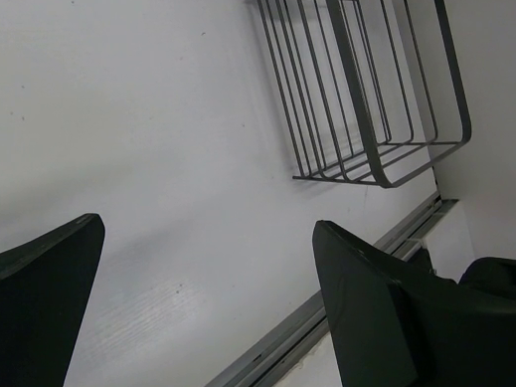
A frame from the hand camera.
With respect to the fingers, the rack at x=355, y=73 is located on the right.
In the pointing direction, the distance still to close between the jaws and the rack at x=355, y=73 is 7.3 in.
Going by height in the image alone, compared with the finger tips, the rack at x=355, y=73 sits higher.
